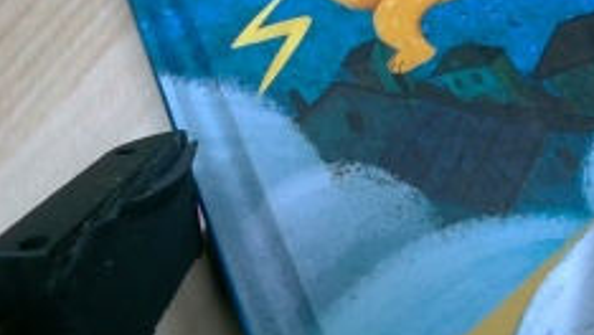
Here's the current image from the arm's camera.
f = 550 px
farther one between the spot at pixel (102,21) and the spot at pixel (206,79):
The spot at pixel (102,21).
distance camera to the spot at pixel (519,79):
10.4 cm.
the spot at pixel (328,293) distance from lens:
9.0 cm.
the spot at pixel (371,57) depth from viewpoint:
10.8 cm.
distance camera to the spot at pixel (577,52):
10.6 cm.
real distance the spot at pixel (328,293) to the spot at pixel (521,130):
4.7 cm.
